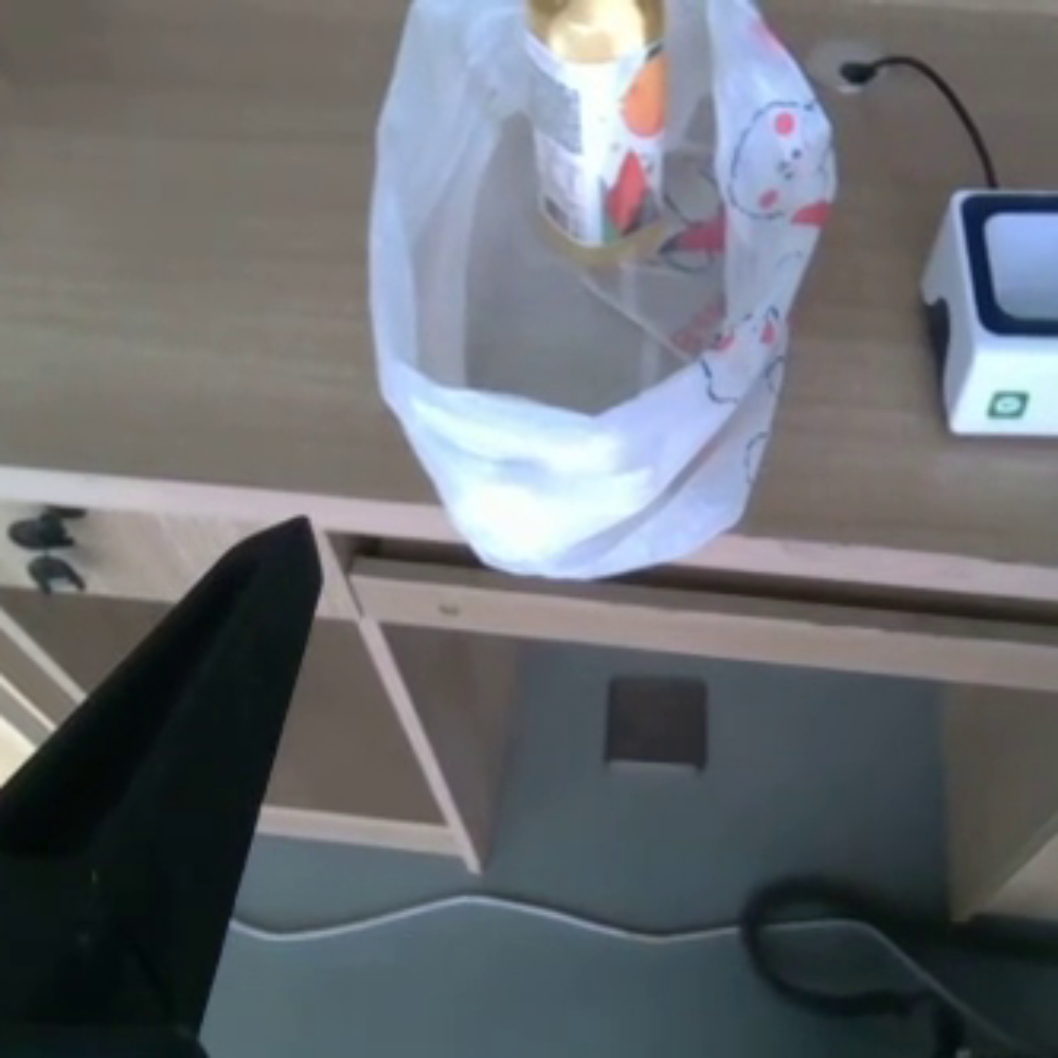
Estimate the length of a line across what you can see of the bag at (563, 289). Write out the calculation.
Real size ≈ 18.2 cm
Endpoints: (373, 289), (795, 289)
Size in pixels = 795 − 373 = 422 px
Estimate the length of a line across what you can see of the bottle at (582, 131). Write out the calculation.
Real size ≈ 6.4 cm
Endpoints: (535, 131), (662, 131)
Size in pixels = 662 − 535 = 127 px
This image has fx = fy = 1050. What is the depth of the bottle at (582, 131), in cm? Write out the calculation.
Depth = focal length × real size / size in pixels = 1050 × 6.4 / 127 = 52.9 cm
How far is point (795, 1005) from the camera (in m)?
1.056
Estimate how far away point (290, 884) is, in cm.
112.1
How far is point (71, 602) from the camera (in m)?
0.783
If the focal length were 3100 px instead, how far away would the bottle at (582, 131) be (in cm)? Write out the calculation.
Depth = focal length × real size / size in pixels = 3100 × 6.4 / 127 = 156.2 cm
